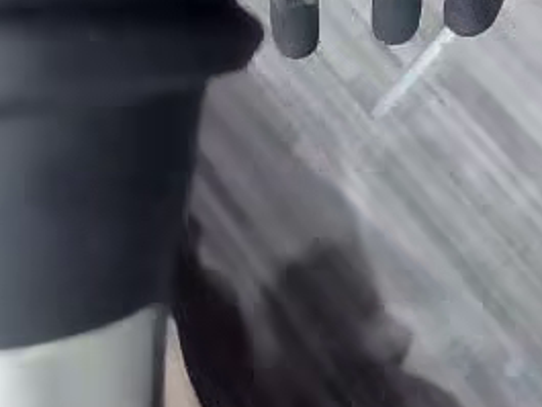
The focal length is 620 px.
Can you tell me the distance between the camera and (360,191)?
681 millimetres

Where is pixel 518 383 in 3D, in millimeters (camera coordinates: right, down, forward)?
(248, 179, 618)

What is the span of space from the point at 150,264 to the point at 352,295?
25.57 inches

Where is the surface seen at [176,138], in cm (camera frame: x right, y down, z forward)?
(-1.0, -0.7, 6.4)

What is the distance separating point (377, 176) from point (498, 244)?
14.3cm

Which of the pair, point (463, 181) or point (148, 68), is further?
point (463, 181)

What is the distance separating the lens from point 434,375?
662 mm

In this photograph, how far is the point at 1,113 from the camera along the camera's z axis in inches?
2.09

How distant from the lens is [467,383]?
64.4cm

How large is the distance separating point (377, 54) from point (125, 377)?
0.62 metres

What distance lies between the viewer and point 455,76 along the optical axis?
61.4cm

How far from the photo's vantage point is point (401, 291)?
669 millimetres

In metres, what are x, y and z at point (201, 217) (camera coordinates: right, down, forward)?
(-0.089, 0.017, 0.809)

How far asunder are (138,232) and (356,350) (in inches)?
26.42

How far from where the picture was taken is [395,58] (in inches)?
25.26

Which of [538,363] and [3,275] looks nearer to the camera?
[3,275]

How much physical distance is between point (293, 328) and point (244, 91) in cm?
29.1

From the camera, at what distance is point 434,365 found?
660mm

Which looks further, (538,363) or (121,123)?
(538,363)

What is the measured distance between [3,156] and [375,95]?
62.9cm

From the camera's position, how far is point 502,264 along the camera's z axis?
61.3 cm
